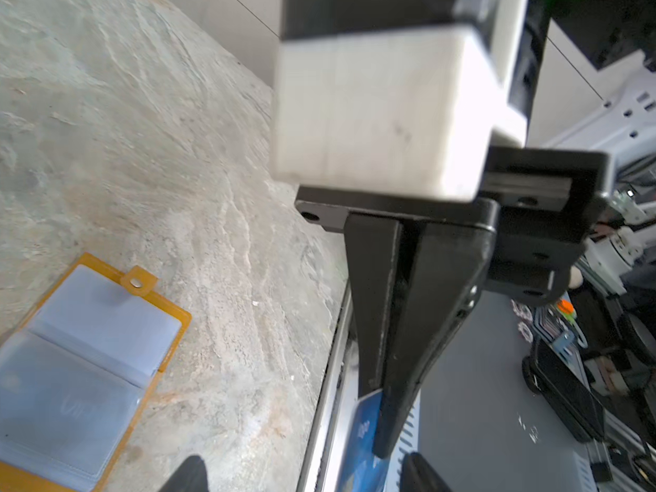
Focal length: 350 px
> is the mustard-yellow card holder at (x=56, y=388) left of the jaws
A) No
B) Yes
B
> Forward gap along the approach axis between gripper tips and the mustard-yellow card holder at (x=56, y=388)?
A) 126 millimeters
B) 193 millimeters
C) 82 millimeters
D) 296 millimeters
A
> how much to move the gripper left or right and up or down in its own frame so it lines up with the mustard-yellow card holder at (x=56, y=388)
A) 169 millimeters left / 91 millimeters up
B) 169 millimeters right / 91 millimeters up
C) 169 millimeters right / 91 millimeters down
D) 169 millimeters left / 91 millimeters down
D
